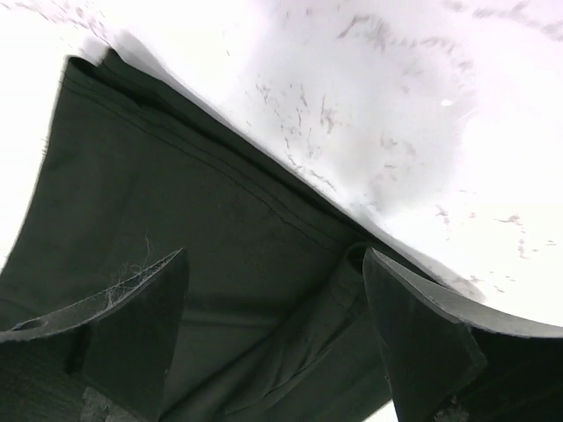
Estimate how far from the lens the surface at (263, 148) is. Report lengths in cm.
Around 17.7 cm.

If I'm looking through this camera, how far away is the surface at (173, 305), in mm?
Around 127 mm.

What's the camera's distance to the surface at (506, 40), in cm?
Around 13.0 cm.

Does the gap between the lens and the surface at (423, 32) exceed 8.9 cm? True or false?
True.

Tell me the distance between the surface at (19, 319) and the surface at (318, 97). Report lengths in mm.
Around 318 mm.

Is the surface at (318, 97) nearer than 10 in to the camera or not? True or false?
True.

